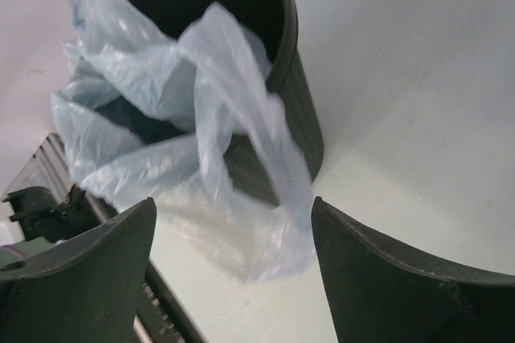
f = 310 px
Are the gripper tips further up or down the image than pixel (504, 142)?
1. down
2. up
1
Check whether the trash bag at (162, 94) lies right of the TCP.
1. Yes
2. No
2
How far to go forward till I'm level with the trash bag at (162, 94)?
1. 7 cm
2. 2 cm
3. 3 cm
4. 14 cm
4
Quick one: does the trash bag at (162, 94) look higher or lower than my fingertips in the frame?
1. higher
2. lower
1
